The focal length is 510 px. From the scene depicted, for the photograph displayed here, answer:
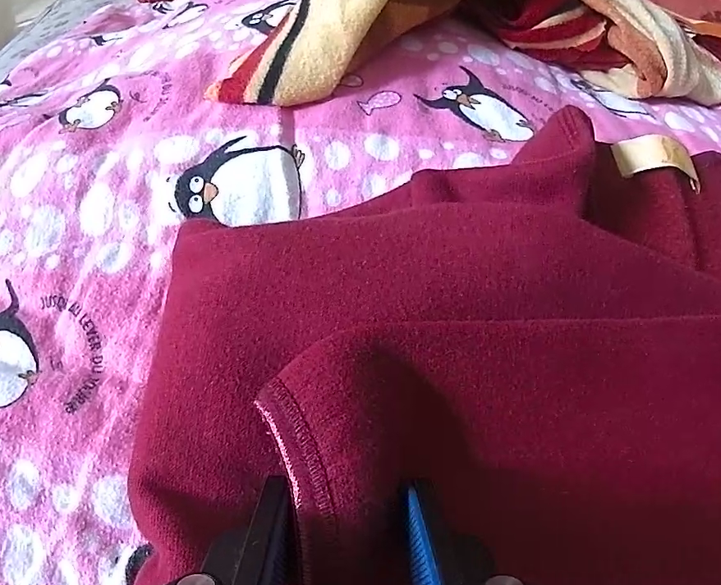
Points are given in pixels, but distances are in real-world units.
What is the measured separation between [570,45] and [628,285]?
198 mm

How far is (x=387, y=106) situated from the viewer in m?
0.210

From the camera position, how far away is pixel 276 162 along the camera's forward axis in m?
0.188

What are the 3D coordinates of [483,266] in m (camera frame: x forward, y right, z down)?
(0.142, 0.035, -0.008)

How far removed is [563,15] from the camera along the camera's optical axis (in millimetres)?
255

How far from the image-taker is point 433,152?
0.192 metres

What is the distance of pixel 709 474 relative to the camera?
0.121 meters

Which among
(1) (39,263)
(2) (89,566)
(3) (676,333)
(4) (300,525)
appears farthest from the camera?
(1) (39,263)

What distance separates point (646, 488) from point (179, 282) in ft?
0.496

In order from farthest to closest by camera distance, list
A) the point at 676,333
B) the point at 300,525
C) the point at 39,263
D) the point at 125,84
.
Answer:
the point at 125,84
the point at 39,263
the point at 676,333
the point at 300,525

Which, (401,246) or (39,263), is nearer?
(401,246)

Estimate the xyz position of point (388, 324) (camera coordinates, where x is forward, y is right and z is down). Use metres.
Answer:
(0.128, 0.007, 0.008)

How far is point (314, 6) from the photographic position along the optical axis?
211 millimetres

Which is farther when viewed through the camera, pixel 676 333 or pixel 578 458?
pixel 676 333

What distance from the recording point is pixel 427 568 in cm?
8.1

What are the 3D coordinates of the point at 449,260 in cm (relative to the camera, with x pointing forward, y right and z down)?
(14.2, 2.5, -0.9)

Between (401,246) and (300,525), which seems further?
(401,246)

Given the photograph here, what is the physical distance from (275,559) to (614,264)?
13.1 cm

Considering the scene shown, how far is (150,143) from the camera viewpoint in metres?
0.196

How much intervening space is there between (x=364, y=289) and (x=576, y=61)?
9.89 inches

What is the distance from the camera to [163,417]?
0.120m

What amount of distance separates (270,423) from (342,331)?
0.030 metres

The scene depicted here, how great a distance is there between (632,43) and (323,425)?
28.4 centimetres
